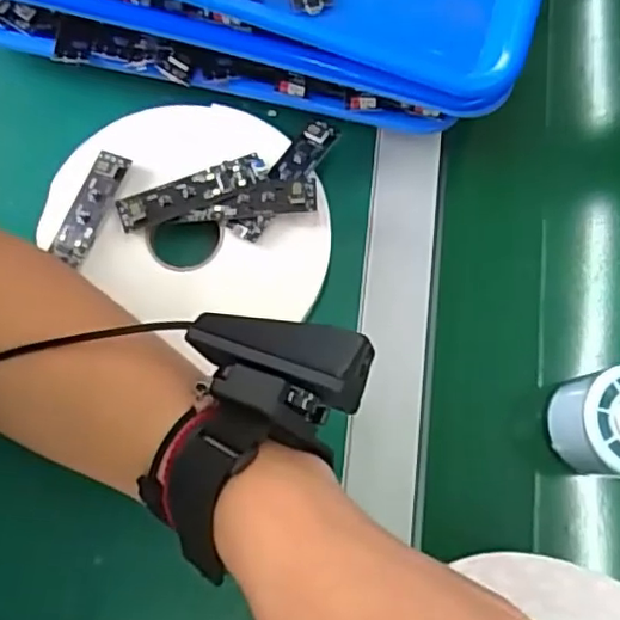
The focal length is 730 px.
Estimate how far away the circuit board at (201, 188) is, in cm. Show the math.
Edges: (119, 219), (266, 166)
True size ~ 9.4 cm
Size in pixels = sqrt((266 - 119)**2 + (219 - 166)**2) = 156 px
Depth = focal length * true size / size in pixels = 730 * 9.4 / 156 = 44.0 cm
